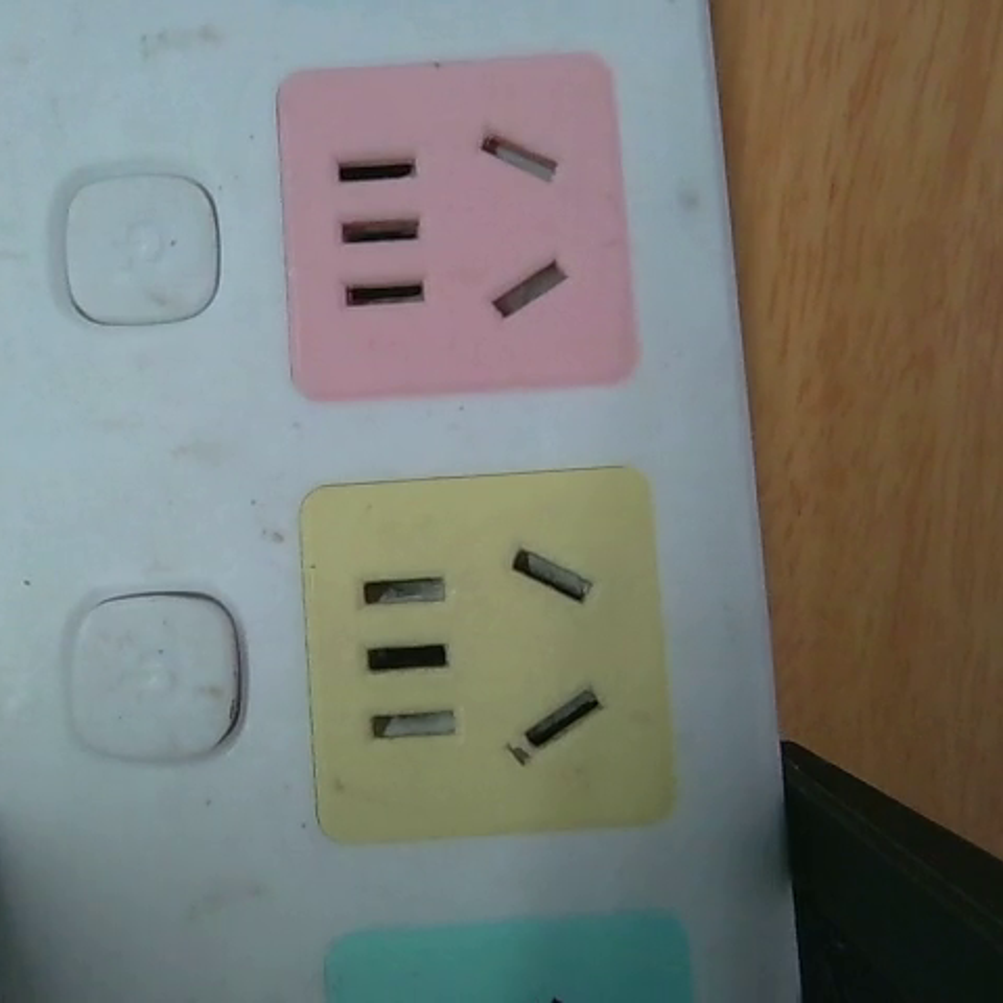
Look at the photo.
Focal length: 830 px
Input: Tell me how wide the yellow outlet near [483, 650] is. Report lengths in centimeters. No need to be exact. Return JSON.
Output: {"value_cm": 3}
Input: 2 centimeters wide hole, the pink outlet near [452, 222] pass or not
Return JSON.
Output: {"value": false}
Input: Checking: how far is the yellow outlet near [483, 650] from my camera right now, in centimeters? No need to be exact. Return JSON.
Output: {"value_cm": 8}
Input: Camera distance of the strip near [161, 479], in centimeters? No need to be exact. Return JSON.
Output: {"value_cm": 8}
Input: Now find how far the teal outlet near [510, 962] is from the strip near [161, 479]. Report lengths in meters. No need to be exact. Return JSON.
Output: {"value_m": 0.06}
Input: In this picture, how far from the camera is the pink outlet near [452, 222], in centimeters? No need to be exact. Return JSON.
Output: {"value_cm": 8}
